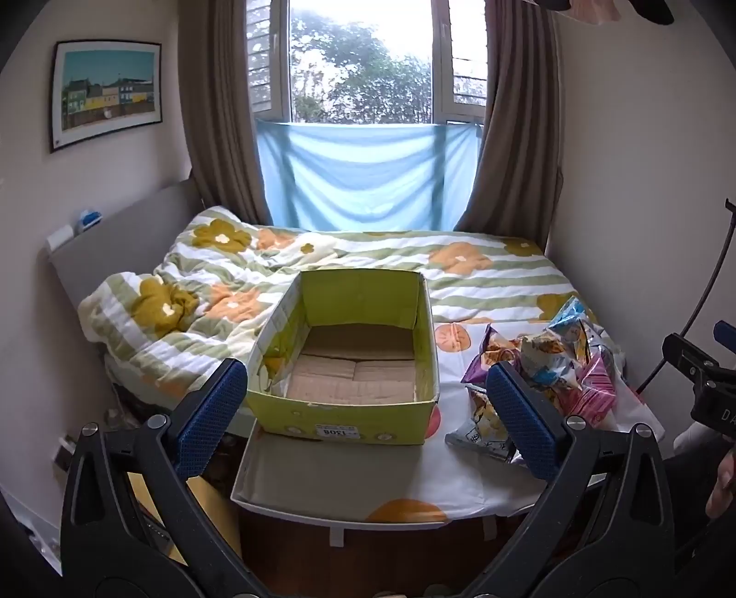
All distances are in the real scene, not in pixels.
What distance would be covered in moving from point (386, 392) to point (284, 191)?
4.958 ft

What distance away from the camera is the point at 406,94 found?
4.425 feet

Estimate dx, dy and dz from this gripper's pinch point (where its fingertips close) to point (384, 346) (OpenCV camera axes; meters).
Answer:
(0.032, 0.087, 0.402)

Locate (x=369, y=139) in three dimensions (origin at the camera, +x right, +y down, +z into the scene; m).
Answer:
(0.007, -0.810, 1.461)

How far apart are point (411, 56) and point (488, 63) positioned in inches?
17.61

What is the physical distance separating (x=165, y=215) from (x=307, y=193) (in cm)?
85.0

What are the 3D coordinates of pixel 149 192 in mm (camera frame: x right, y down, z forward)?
(-1119, -463, 1076)

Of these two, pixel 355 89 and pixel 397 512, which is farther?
pixel 355 89

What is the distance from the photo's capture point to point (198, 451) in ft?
0.22

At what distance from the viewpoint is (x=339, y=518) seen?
0.862ft

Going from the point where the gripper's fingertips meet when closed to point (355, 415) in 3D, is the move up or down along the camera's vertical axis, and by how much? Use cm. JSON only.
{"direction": "down", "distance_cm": 11.7}

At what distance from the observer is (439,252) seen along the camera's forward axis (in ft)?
4.13

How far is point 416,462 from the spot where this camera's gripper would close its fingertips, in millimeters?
304

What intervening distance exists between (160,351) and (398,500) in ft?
2.67

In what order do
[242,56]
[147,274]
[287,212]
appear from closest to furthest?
[147,274], [242,56], [287,212]

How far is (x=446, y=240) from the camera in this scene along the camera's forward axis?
4.376ft

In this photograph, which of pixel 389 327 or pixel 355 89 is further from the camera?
pixel 355 89

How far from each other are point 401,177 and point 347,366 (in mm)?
1340

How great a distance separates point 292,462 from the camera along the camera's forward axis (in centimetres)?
33.2

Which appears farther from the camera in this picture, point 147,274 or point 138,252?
point 138,252

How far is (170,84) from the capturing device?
1016 mm

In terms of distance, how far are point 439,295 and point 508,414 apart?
0.93 meters

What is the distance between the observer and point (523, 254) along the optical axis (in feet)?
4.03

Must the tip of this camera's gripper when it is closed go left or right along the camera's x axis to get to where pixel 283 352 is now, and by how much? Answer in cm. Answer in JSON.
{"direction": "left", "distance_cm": 14.2}

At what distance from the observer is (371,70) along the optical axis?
4.197ft

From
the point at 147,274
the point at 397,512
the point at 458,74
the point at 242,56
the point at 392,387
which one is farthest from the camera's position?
the point at 458,74

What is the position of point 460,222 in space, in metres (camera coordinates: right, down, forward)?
(0.511, -0.332, 1.488)
